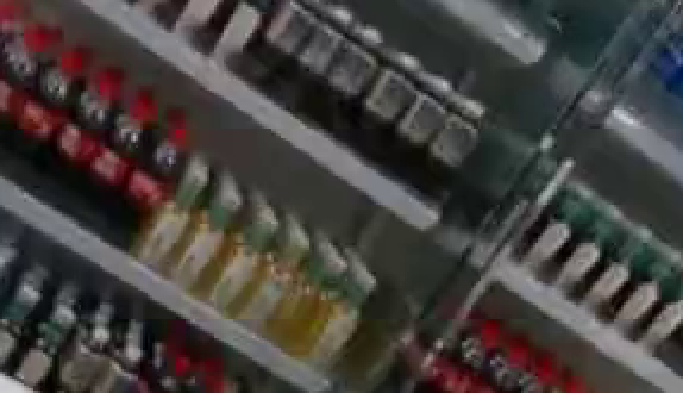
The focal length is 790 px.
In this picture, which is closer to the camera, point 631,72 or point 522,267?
point 631,72

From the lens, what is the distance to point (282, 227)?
146.3 cm

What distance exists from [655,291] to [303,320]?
685 mm

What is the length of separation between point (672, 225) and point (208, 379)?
1097 millimetres

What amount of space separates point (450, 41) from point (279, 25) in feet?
1.320

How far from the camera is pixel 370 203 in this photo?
1.782 meters

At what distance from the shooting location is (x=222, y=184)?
142.3 centimetres

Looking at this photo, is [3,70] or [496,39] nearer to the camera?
[3,70]

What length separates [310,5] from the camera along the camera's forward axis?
1.403m

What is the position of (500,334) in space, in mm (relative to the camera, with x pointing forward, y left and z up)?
(1629, -302, -274)

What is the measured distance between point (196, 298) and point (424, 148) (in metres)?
0.496

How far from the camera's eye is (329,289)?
4.771 ft

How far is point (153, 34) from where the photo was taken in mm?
1289

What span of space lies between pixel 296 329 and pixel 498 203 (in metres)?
0.413

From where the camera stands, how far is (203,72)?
1.318 m

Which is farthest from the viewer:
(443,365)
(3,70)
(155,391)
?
(443,365)

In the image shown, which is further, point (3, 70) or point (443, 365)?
point (443, 365)

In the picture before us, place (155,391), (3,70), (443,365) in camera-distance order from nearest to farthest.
(3,70) → (155,391) → (443,365)

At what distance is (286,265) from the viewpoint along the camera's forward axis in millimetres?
1417

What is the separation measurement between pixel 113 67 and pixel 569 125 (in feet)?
2.687

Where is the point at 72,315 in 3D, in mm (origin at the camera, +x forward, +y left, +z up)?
(1355, 486, -215)

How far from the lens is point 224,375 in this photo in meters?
1.550

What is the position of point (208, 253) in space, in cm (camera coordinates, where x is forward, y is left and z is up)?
(137.6, 23.8, -10.1)
